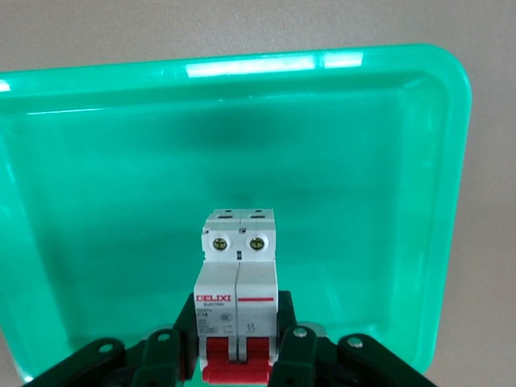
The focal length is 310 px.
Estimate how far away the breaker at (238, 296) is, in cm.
13.4
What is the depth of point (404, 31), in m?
0.201
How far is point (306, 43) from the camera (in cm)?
20.3
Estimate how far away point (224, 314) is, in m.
0.136
